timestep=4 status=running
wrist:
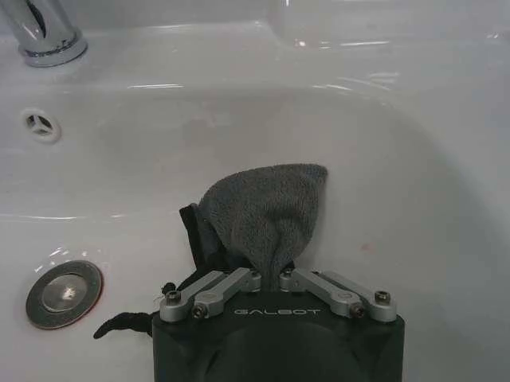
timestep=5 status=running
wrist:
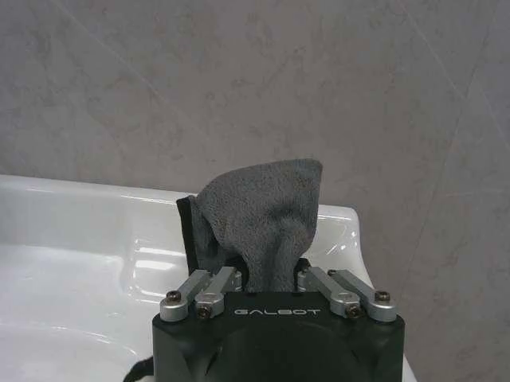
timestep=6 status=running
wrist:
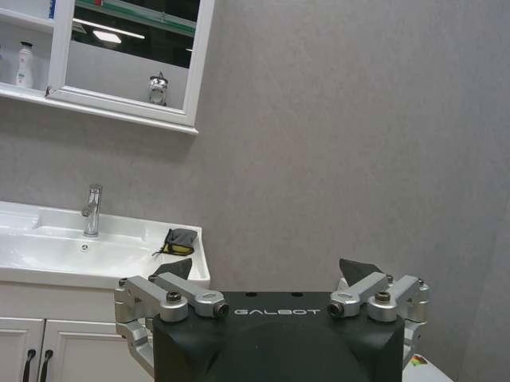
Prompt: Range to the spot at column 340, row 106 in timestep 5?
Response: 25.8 cm

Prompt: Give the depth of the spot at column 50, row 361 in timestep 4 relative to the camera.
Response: 22.7 cm

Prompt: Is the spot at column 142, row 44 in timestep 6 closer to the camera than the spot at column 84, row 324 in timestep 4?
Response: nope

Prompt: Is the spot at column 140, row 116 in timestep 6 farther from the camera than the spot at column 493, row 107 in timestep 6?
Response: nope

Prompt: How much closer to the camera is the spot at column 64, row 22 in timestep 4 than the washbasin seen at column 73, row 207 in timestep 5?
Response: 6.5 cm

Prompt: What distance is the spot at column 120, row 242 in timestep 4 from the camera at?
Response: 27.2 cm

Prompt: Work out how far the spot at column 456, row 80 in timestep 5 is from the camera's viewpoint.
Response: 24.4 cm

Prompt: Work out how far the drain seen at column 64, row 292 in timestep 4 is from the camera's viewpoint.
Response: 25.5 cm

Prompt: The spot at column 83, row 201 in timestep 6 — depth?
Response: 110.9 cm

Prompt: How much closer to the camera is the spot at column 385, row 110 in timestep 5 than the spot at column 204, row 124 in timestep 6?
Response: 89.9 cm

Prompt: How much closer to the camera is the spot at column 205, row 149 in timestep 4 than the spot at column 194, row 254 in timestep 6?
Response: 76.4 cm

